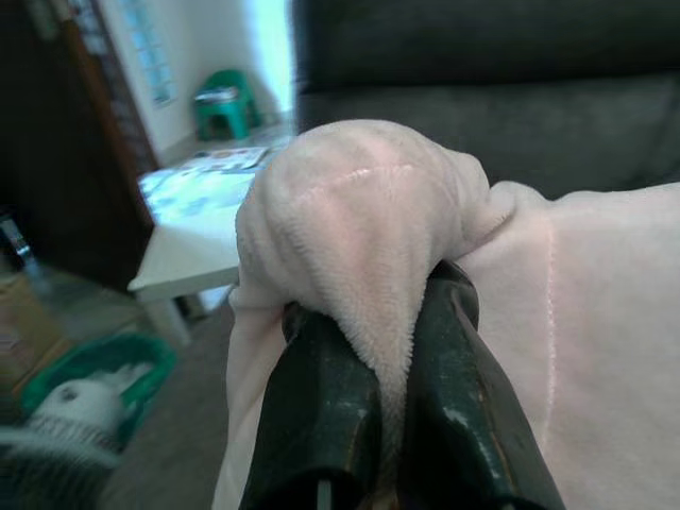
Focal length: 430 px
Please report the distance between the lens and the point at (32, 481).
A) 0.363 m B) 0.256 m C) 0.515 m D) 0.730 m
C
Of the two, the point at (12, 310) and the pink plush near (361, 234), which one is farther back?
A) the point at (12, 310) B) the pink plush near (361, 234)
A
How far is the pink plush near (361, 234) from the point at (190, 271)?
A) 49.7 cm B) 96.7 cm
B
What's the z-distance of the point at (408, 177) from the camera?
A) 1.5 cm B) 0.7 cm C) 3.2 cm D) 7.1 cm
D
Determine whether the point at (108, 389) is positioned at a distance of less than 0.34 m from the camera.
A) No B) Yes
A
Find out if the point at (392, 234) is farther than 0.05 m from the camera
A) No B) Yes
B
